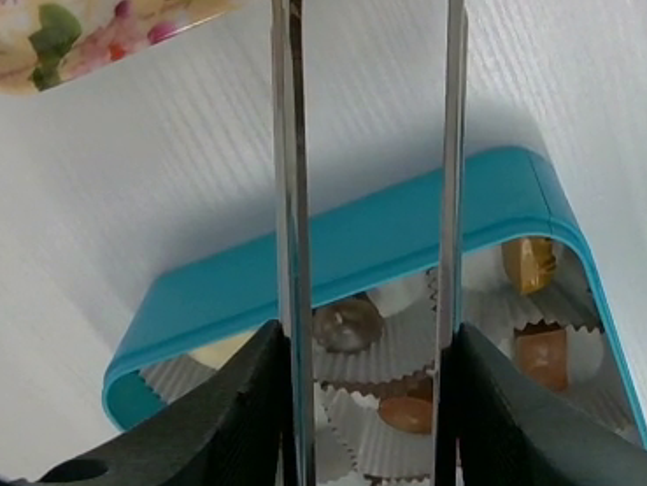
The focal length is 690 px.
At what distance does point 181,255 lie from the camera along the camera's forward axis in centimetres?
29.3

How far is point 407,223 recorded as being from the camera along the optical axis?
9.31 inches

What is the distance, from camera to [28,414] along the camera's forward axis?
352 mm

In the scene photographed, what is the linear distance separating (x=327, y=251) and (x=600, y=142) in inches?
4.29

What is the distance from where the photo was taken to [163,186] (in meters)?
0.277

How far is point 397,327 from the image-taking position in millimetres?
279

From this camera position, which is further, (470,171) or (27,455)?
(27,455)

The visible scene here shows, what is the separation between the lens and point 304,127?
25.5 cm

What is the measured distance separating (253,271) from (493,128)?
4.09 inches

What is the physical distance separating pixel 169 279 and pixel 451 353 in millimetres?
184

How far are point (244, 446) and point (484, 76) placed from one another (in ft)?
0.608

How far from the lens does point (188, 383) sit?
30.2cm

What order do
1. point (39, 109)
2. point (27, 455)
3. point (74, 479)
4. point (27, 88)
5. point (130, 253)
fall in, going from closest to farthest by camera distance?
point (74, 479)
point (27, 88)
point (39, 109)
point (130, 253)
point (27, 455)

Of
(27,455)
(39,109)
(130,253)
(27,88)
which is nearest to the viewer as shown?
(27,88)

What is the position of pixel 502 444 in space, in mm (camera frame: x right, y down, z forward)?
(22, 25, 83)

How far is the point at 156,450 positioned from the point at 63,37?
0.204 metres

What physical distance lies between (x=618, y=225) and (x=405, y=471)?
14.4 centimetres

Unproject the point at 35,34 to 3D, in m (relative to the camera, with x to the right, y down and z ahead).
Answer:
(-0.099, -0.072, 0.247)

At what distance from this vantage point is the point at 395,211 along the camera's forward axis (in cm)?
24.8

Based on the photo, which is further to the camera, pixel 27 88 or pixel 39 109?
pixel 39 109

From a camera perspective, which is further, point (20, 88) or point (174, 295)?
point (174, 295)

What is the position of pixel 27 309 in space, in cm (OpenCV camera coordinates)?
(-13.1, 3.0, 31.6)

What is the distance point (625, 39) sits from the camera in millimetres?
228
